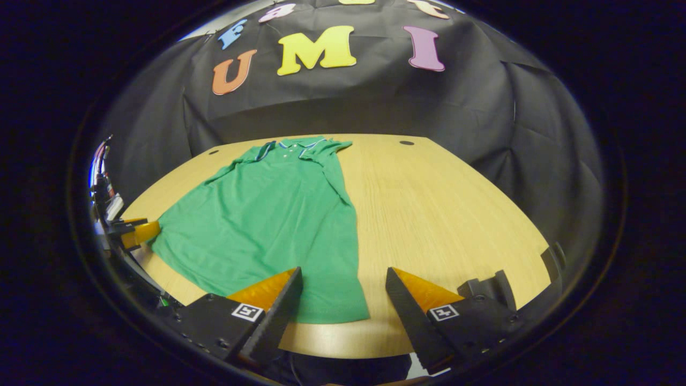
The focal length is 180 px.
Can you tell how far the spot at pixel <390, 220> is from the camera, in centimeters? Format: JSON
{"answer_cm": 23.3}
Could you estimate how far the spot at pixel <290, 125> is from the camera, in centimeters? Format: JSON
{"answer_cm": 68.3}
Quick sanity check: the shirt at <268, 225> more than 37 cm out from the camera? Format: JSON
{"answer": false}
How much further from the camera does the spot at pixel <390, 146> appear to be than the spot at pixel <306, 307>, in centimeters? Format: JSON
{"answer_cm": 38.9}
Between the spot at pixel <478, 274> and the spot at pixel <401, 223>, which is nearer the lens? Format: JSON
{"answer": "spot at pixel <478, 274>"}
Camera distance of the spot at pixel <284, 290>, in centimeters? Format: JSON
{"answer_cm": 10.3}
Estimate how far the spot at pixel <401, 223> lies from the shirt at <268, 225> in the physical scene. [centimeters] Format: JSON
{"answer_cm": 18.9}
